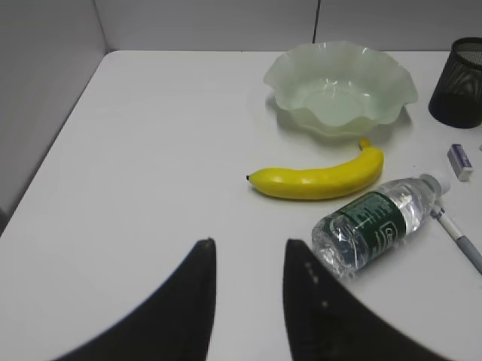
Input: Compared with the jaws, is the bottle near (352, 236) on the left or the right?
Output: right
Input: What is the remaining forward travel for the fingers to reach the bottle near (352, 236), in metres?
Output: 0.212 metres
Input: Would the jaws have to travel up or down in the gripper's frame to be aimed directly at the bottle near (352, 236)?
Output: down
